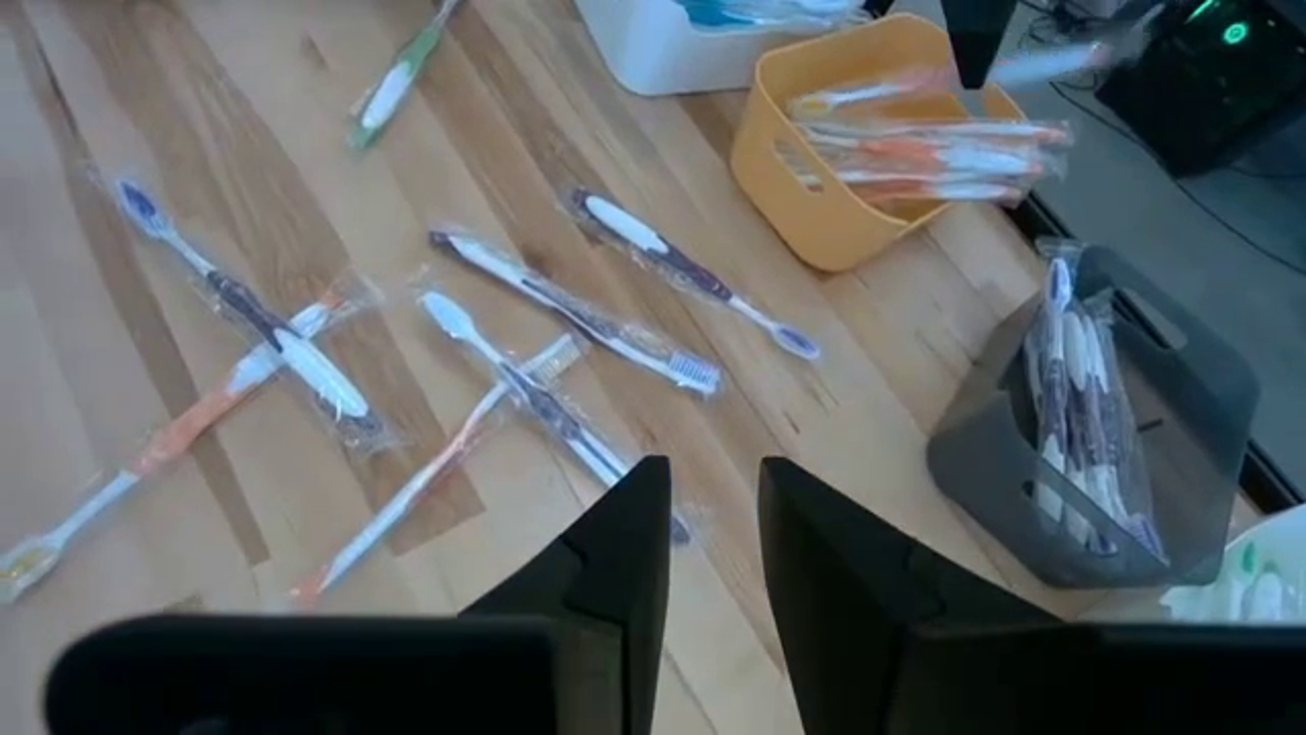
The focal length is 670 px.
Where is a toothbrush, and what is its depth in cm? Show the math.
Location: (686, 274)
Endpoints: (575, 194), (812, 359)
Size in the image = sqrt((812 - 575)^2 + (359 - 194)^2) = 289 px
Real size ≈ 18.4 cm
Depth = focal length * real size / size in the image = 670 * 18.4 / 289 = 42.7 cm
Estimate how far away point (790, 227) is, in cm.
44.3
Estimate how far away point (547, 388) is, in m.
0.349
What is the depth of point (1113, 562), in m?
0.351
